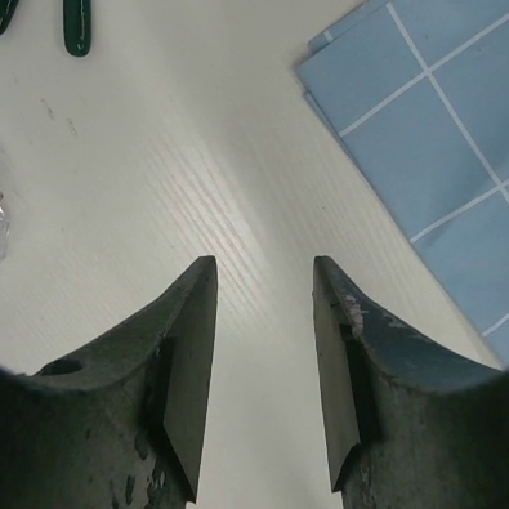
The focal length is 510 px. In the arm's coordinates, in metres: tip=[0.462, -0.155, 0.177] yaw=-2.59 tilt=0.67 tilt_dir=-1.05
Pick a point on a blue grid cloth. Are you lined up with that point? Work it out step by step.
Blue grid cloth: pixel (496, 93)
Where the gripper would land if lowered straight down: (258, 175)
Error right in the picture ≈ 0.142 m
Error up in the picture ≈ 0.047 m
Picture right, in the arm's axes = (cos(yaw), sin(yaw)) = (cos(-2.59), sin(-2.59)) = (-0.852, -0.524)
Picture up, in the arm's axes = (-sin(yaw), cos(yaw)) = (0.524, -0.852)
Move = error right × picture right + error up × picture up = 0.142 × (-0.852, -0.524) + 0.047 × (0.524, -0.852) = (-0.096, -0.114) m
Target = tip + move = (0.462, -0.155) + (-0.096, -0.114) = (0.366, -0.269) m
Distance to move = √((-0.096)² + (-0.114)²) = 0.149 m
Lined up (within 0.02 m)? 0.149 ≥ 0.02, so no
